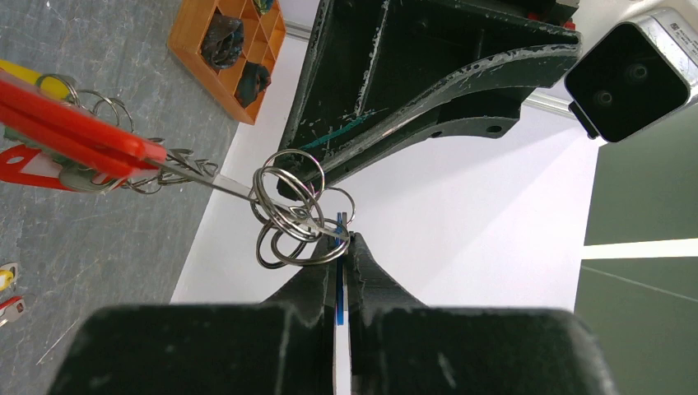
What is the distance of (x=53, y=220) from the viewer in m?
0.417

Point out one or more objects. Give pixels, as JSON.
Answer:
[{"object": "blue-headed key", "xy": [340, 309]}]

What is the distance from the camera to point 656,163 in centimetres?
218.4

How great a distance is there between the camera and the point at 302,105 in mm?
134

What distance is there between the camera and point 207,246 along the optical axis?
2.797 ft

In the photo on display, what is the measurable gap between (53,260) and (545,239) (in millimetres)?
983

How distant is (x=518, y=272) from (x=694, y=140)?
6.636 feet

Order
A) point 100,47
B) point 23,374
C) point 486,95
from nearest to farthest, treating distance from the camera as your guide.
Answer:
1. point 486,95
2. point 100,47
3. point 23,374

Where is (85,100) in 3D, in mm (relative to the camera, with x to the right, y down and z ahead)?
(-305, -114, 410)

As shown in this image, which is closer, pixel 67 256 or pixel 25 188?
pixel 25 188

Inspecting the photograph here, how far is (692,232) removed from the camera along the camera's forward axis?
75.54 inches

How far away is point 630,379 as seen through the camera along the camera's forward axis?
196.0 cm

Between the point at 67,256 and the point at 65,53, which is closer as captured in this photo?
the point at 65,53

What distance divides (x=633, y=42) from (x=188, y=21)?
55.6 cm

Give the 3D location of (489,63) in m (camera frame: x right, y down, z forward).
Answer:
(0.052, -0.049, 0.129)

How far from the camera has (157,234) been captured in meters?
0.658

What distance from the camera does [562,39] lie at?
0.131 meters

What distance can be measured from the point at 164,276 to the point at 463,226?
698mm
